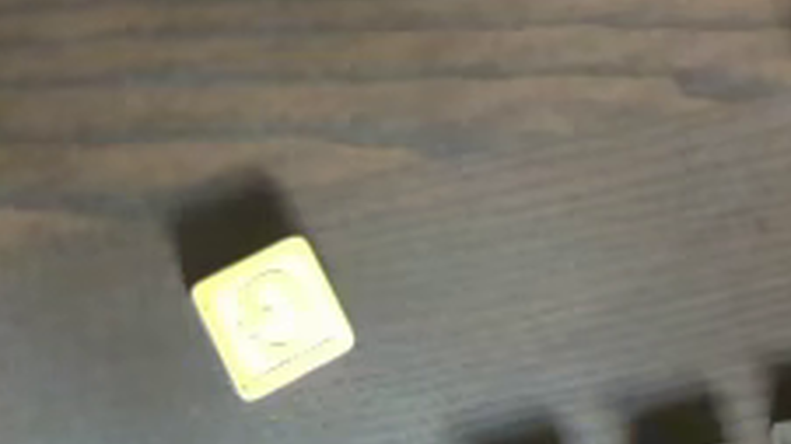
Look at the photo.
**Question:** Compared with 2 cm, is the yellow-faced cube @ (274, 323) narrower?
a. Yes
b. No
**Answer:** b.

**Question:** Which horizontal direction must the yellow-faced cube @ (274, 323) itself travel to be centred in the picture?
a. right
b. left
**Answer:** a.

